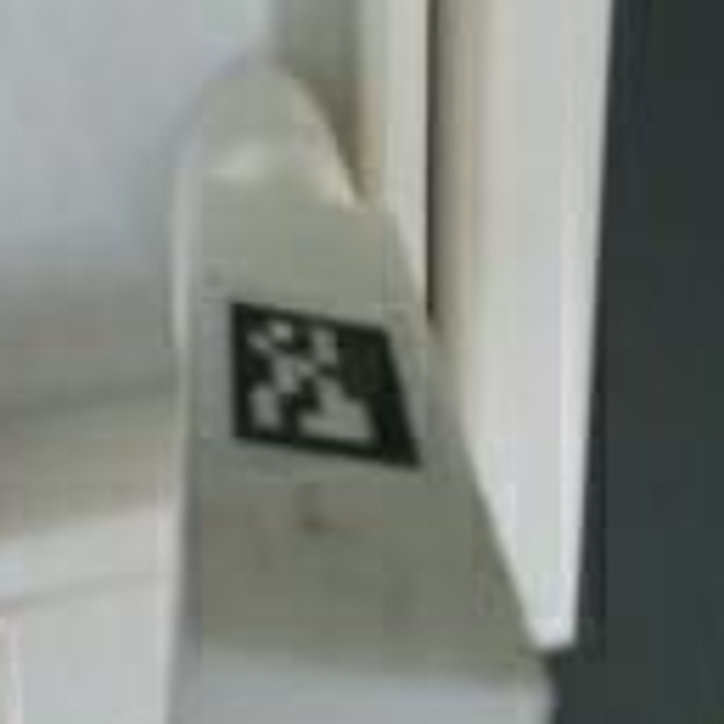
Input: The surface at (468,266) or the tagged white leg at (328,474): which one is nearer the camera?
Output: The tagged white leg at (328,474).
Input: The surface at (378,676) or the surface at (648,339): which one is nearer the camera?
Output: The surface at (378,676).
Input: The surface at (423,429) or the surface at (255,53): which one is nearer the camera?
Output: The surface at (423,429).
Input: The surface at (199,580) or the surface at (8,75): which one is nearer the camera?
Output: The surface at (199,580).
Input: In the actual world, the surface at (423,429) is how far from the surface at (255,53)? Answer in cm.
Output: 7.7 cm.
